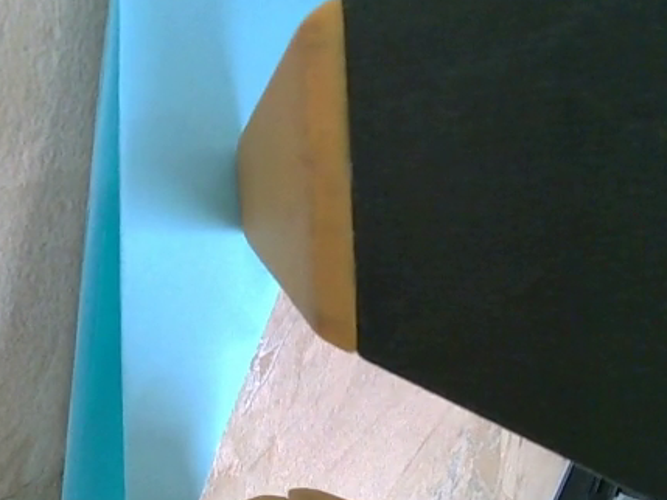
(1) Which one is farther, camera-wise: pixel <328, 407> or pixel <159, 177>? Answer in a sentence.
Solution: Pixel <328, 407> is further away.
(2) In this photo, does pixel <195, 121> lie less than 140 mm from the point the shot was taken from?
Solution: Yes
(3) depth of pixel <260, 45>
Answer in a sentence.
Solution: It's 109 mm away.
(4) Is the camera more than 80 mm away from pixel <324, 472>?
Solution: Yes
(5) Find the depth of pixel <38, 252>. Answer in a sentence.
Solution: It's about 79 mm away.
